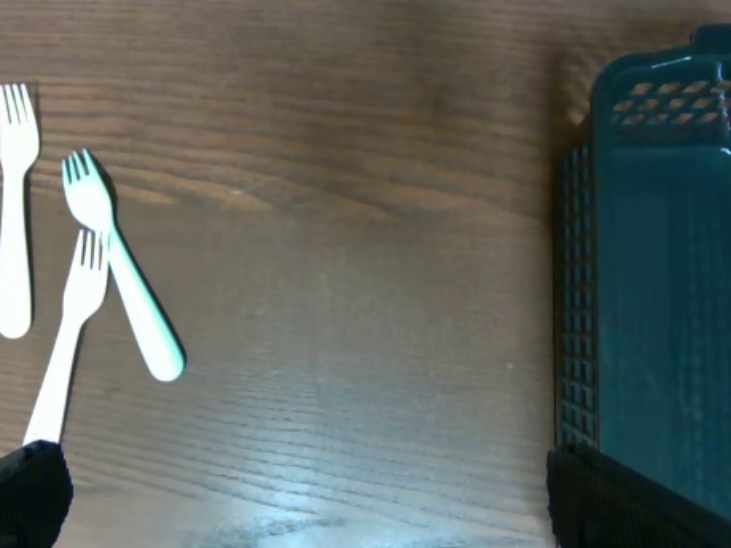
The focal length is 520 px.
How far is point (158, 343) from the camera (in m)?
0.321
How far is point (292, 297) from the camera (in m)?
0.318
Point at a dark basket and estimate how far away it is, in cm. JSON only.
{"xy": [682, 199], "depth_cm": 29.4}
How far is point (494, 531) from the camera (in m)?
0.298
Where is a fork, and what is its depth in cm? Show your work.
Location: (19, 133)
Edge pixels: (17, 337), (19, 85)
Size in pixels = √((19 - 17)² + (337 - 85)²) = 252 px
Physical size ≈ 16.8 cm
Depth = focal length · physical size / size in pixels = 520 · 16.8 / 252 = 34.7 cm
